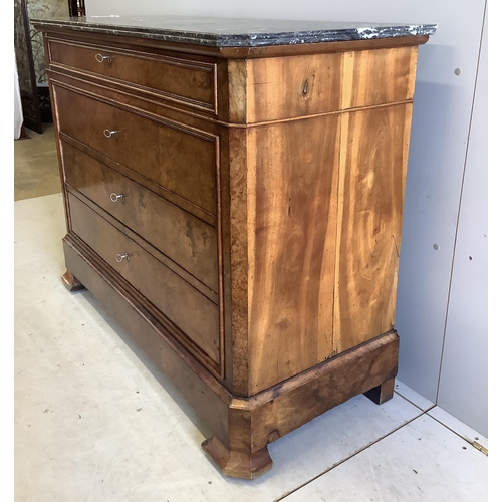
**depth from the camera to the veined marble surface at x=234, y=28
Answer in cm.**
The camera is 199cm from the veined marble surface at x=234, y=28.

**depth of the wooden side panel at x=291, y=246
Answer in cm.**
The camera is 196cm from the wooden side panel at x=291, y=246.

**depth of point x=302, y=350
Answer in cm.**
The camera is 208cm from point x=302, y=350.

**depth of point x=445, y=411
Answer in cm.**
The camera is 231cm from point x=445, y=411.

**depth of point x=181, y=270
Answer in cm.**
The camera is 216cm from point x=181, y=270.

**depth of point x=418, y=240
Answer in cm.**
The camera is 227cm from point x=418, y=240.

